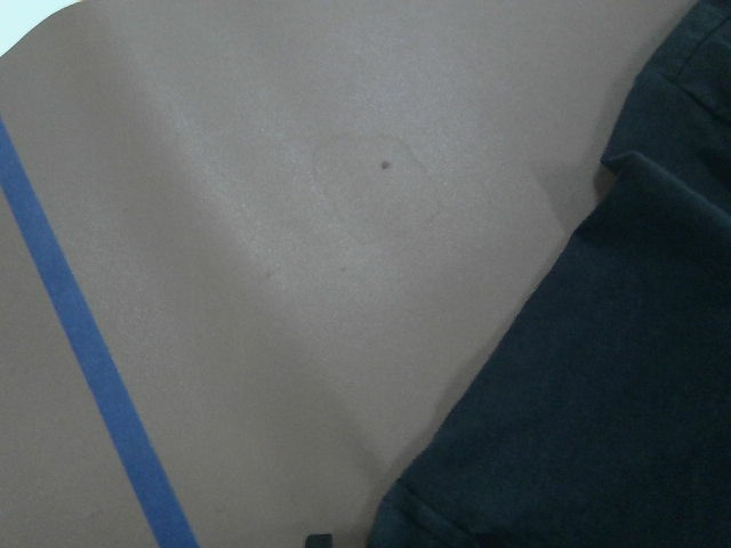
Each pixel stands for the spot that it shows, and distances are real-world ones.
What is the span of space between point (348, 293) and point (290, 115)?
76 millimetres

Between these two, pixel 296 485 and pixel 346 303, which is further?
pixel 346 303

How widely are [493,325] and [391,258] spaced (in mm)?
42

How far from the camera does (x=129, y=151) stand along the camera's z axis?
198 mm

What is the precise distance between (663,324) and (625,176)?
5.5 cm

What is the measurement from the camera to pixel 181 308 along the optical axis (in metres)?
0.179

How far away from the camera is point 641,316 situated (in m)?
0.184

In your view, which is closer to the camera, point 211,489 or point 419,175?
point 211,489

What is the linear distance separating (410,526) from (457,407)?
3.9 cm

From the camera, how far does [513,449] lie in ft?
0.550

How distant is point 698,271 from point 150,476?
0.196m

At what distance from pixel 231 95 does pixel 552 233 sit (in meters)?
0.134

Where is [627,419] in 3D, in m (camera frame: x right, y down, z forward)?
(0.085, 0.046, 0.172)

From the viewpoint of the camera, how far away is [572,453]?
168 mm

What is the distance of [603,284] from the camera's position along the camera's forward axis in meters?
0.188

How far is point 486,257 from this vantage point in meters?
0.190

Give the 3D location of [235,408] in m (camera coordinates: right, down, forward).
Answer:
(-0.041, 0.042, 0.169)

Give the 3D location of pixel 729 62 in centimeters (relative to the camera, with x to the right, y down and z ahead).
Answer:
(15.0, -8.9, 21.7)

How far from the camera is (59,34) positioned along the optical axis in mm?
214

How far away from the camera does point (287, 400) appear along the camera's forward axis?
170mm

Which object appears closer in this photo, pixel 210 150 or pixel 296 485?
pixel 296 485
